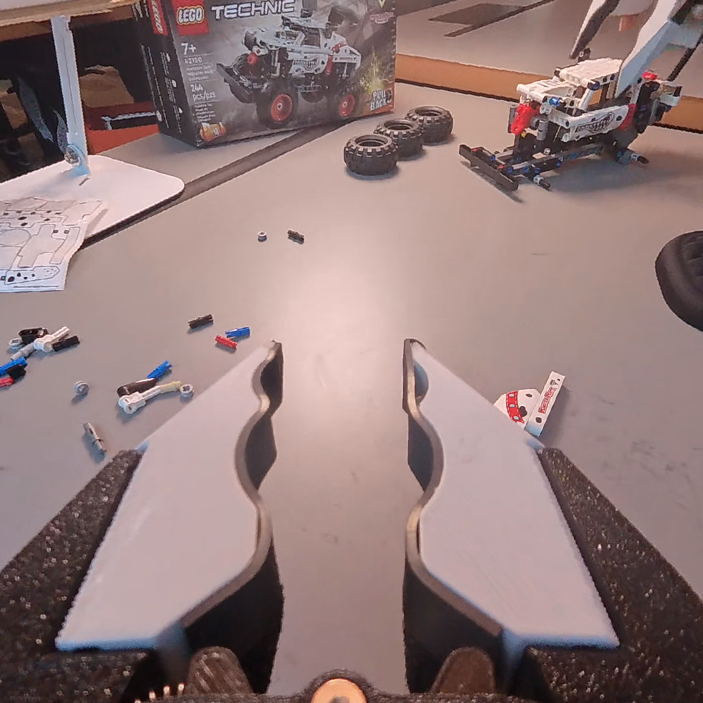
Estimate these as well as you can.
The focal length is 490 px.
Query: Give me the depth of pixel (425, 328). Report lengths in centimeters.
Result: 33.1 centimeters
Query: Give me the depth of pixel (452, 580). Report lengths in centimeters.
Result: 6.7 centimeters
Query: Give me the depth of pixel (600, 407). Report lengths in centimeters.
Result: 27.3 centimeters
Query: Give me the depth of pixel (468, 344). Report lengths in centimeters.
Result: 31.7 centimeters
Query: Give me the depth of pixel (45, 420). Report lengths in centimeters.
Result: 26.9 centimeters
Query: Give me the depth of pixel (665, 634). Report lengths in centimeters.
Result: 6.0 centimeters
